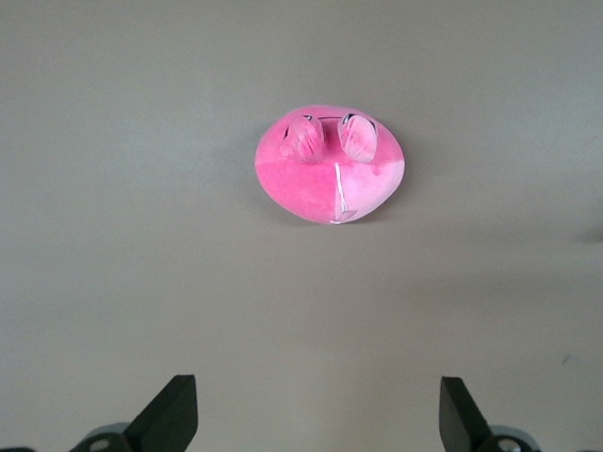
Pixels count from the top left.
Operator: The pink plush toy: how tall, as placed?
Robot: As it sits, the pink plush toy is 16.7 cm tall.
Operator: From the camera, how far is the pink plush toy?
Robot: Measured from the camera, the pink plush toy is 47.2 cm away.
